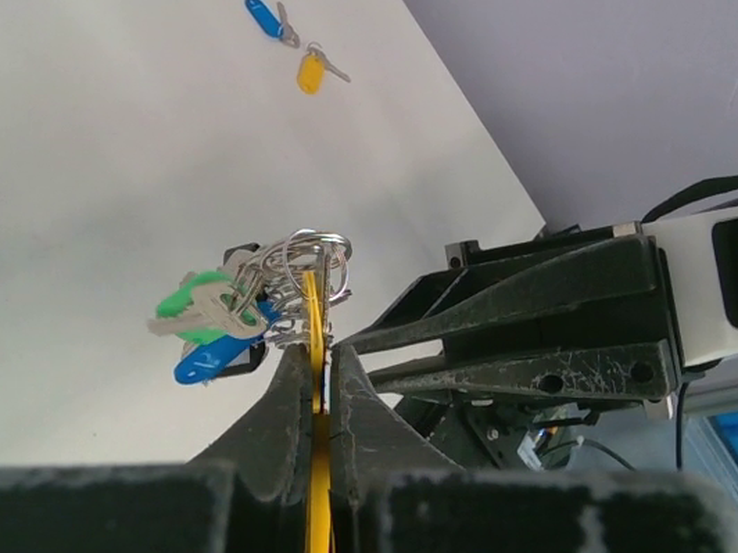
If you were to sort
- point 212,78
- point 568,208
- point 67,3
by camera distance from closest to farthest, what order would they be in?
point 67,3, point 212,78, point 568,208

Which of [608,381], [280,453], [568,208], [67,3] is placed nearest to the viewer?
[280,453]

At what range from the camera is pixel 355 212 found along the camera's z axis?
0.569m

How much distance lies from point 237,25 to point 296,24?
77 millimetres

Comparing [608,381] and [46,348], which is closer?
[608,381]

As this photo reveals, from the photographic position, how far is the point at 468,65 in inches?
32.35

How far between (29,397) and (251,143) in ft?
0.908

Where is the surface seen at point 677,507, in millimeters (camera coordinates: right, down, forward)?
(17, 13, 33)

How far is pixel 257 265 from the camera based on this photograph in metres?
0.153

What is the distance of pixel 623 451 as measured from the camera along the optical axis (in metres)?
0.722

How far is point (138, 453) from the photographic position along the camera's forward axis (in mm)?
358

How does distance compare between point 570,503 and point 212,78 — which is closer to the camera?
point 570,503

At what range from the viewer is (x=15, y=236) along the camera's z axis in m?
0.356

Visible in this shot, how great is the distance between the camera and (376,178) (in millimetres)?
609

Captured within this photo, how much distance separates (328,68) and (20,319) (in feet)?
1.322

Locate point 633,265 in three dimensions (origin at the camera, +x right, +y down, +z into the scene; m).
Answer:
(0.098, -0.004, 0.230)

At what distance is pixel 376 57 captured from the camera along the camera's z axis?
688mm

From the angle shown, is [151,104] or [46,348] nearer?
[46,348]

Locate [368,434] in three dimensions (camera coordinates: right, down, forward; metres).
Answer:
(0.000, 0.023, 0.088)

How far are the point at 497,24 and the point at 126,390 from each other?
65.0 cm

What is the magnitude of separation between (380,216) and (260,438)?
51.4 centimetres

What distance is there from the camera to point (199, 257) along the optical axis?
43.8 cm

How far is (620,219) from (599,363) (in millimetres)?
636
